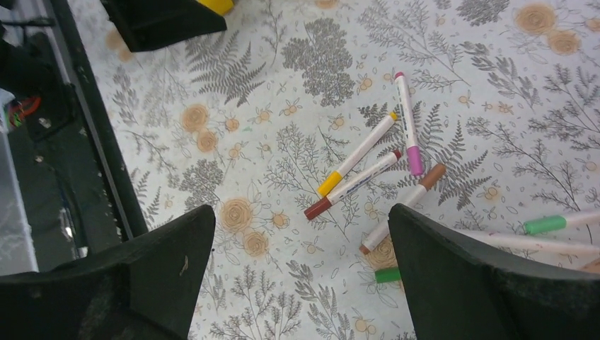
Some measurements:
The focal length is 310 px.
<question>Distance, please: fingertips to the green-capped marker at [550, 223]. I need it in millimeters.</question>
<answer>Approx. 271 mm.</answer>
